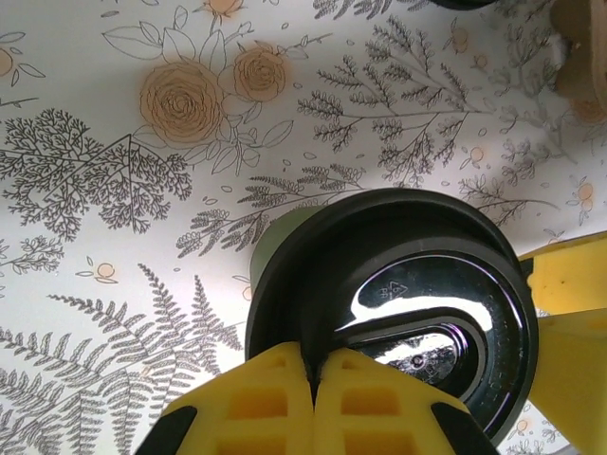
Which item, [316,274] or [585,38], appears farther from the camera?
[585,38]

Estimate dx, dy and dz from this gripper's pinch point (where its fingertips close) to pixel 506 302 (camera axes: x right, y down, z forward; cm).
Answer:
(5.1, -1.5, 0.2)

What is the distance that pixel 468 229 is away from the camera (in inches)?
3.95

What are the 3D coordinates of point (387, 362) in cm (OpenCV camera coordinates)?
(2.1, 3.5, 9.5)

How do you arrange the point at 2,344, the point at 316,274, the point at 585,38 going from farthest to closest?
the point at 585,38 → the point at 2,344 → the point at 316,274

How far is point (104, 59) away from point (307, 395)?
0.581ft

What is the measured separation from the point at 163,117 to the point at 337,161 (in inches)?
3.64

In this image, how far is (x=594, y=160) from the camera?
0.25m

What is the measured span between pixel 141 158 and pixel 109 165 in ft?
0.05

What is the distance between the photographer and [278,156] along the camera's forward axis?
19.7 cm

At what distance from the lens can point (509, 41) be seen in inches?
8.78

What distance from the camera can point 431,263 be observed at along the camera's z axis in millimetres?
87

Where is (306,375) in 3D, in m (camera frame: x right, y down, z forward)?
(0.000, 0.030, 0.076)

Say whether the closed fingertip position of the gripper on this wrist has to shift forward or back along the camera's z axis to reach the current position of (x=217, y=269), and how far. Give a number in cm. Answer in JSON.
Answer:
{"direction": "forward", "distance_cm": 10.4}

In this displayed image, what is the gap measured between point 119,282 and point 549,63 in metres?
0.29

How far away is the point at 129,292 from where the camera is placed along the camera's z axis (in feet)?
0.61

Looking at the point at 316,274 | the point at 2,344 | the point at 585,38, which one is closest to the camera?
the point at 316,274

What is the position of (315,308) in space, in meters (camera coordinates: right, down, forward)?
(0.002, 0.019, 0.085)

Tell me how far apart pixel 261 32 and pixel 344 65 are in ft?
0.15

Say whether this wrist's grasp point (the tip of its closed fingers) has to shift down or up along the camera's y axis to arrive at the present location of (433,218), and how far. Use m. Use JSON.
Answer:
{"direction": "up", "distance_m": 0.037}

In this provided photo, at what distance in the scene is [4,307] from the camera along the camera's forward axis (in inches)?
6.84

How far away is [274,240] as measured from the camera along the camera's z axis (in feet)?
0.64

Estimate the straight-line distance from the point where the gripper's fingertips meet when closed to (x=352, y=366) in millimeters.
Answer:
17

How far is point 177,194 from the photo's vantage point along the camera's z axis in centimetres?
18.7

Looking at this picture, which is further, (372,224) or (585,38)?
(585,38)

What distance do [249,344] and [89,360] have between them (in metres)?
0.14

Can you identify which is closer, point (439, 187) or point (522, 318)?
point (522, 318)
